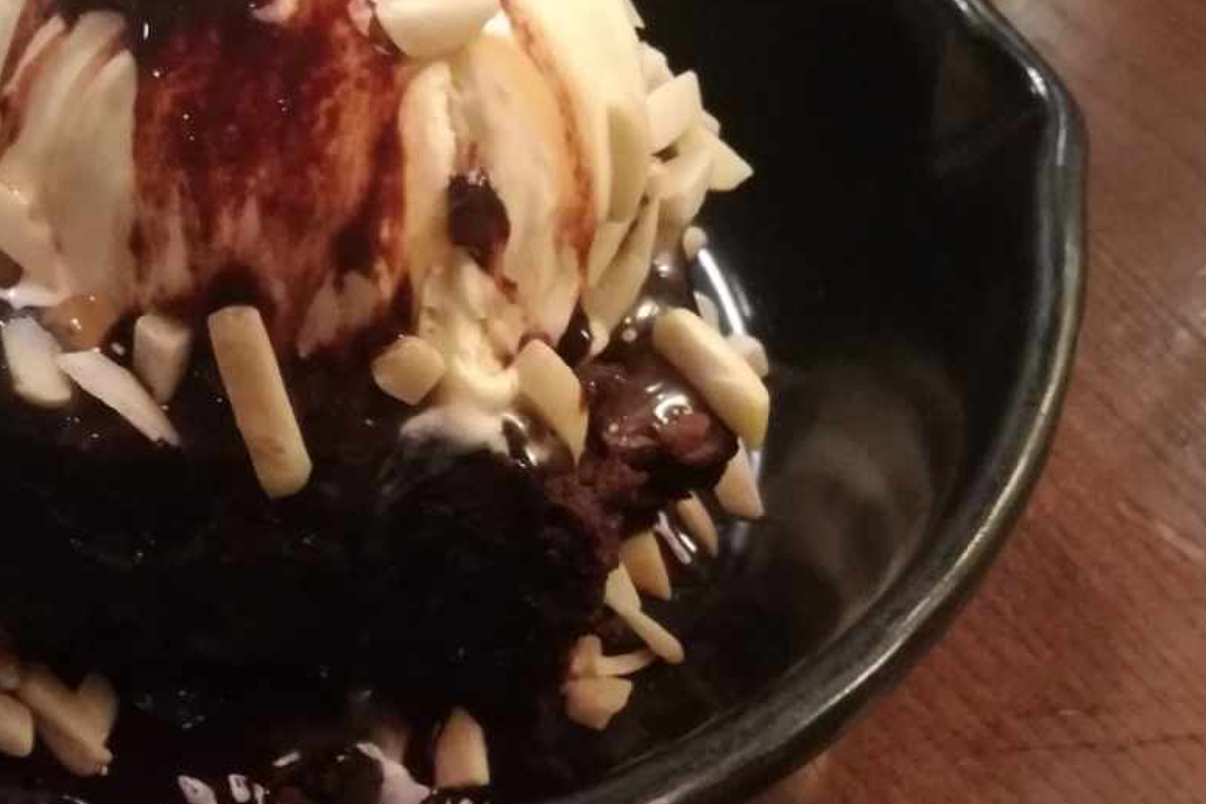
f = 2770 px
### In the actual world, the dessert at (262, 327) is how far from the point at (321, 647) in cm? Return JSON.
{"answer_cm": 3.8}

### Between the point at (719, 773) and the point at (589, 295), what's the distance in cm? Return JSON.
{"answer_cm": 5.5}

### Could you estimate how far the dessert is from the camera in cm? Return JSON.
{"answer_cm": 24.7}

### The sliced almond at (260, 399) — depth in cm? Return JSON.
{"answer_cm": 24.6}

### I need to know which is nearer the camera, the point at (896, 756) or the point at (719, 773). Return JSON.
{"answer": "point at (719, 773)"}

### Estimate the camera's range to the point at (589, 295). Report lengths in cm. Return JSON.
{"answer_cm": 26.4}

